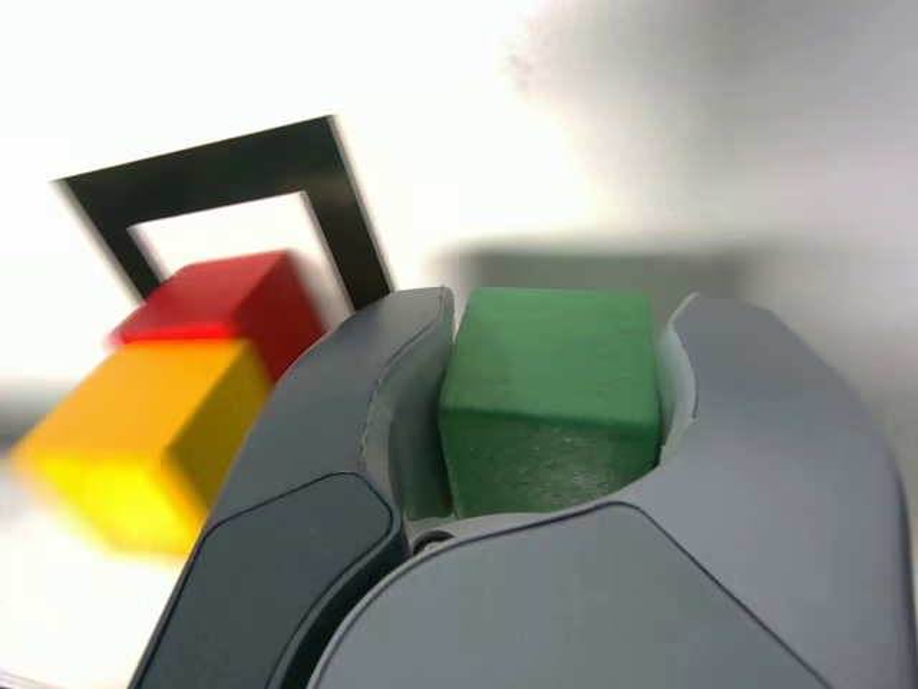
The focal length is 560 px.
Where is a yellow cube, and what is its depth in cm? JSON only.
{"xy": [142, 437], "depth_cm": 11.9}
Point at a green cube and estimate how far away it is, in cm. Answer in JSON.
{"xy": [551, 395], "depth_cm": 10.5}
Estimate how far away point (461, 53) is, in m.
0.130
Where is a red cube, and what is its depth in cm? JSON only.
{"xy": [231, 305], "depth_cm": 14.9}
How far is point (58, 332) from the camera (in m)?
0.217
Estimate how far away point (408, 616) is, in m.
0.055
